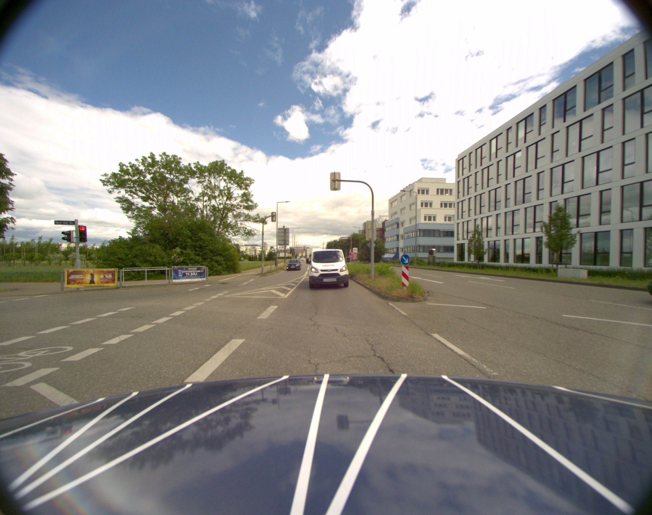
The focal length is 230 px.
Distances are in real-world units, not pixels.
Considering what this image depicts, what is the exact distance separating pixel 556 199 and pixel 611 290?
64.2 ft

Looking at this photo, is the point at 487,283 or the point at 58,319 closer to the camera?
the point at 58,319

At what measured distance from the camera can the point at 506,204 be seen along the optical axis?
95.9ft

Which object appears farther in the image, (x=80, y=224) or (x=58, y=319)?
(x=80, y=224)

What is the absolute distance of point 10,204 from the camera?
13268mm

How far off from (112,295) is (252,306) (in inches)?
314

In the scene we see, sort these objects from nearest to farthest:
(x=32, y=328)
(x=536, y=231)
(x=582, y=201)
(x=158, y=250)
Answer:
(x=32, y=328)
(x=158, y=250)
(x=582, y=201)
(x=536, y=231)

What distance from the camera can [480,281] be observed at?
13688 millimetres

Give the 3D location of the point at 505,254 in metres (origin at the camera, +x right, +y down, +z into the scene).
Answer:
(22.87, -0.77, 29.35)

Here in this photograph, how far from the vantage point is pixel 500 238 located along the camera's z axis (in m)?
30.0

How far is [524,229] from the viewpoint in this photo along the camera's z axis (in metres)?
26.7

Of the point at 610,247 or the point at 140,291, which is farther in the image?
the point at 610,247

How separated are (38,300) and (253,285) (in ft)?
29.7

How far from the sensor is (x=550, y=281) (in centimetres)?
1204

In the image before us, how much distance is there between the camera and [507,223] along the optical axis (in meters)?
29.3

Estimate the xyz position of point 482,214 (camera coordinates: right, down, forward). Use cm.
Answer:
(2249, -657, 3310)

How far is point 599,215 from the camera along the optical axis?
1988 cm

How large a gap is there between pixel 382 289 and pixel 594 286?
9488 mm

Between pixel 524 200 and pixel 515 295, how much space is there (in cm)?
2527

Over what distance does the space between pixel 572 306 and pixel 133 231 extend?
25675 millimetres

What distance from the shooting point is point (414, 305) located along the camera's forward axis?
733cm

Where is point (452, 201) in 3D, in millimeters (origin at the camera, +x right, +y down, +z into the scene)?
(30832, -14468, 56543)

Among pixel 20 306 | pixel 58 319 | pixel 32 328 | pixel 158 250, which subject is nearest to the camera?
pixel 32 328
